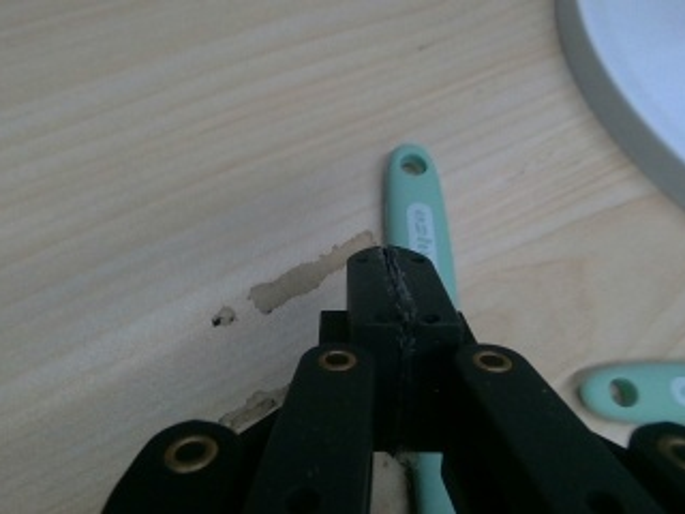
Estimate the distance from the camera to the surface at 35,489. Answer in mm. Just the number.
105
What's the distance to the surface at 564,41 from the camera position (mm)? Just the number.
169
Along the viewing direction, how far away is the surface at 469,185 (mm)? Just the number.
143
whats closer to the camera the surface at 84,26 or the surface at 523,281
surface at 523,281
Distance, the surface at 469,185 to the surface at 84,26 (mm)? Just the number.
144
